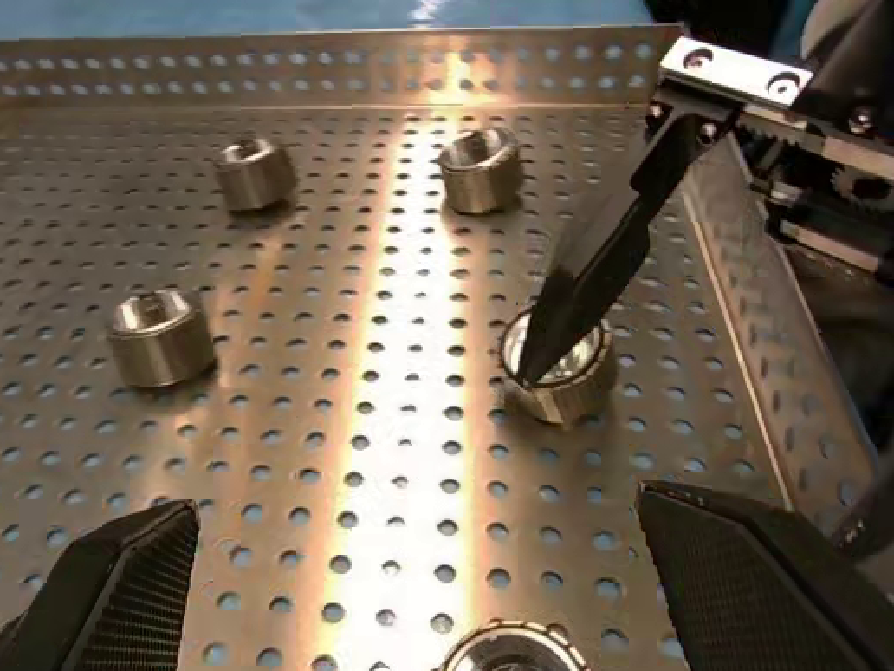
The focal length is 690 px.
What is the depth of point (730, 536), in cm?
8.0
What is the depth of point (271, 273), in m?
0.297
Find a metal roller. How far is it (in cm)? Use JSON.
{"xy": [480, 163], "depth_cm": 30.0}
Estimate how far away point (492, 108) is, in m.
0.374
